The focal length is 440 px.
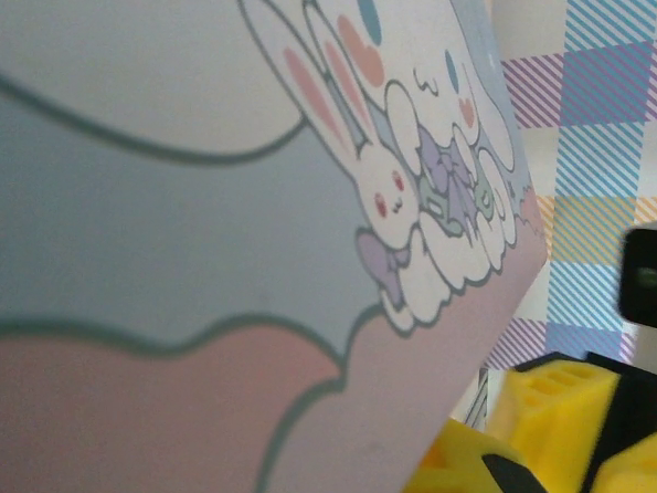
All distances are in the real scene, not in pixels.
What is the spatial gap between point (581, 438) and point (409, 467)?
5.21 inches

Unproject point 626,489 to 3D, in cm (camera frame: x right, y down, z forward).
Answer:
(7.5, 6.1, 11.0)

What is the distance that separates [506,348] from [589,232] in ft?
0.664

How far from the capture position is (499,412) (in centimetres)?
15.0

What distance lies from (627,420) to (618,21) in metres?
0.511

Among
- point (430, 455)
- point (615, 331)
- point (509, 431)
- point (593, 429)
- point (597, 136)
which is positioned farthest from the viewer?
point (615, 331)

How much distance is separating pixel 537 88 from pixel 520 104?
2.6cm

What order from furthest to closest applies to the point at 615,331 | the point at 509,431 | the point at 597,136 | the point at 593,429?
the point at 615,331 > the point at 597,136 > the point at 593,429 > the point at 509,431

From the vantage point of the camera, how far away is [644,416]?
16.8cm

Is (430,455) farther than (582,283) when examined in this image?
No

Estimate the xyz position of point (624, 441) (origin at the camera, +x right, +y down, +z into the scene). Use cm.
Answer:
(11.5, 7.6, 17.0)

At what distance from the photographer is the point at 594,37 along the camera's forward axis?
51.4 centimetres

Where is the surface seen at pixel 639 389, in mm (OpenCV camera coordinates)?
(121, 56, 171)

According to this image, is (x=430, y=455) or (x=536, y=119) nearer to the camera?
(x=430, y=455)

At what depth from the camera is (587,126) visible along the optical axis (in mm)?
537

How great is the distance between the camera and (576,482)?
0.521ft

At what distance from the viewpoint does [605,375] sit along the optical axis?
16.9cm

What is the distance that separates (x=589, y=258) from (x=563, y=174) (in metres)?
0.114

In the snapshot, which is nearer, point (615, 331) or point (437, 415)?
point (437, 415)

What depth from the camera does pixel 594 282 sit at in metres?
0.570

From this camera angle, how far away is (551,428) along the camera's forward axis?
0.471 feet

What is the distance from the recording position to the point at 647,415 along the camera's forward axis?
168 mm

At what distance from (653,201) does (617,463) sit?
20.53 inches
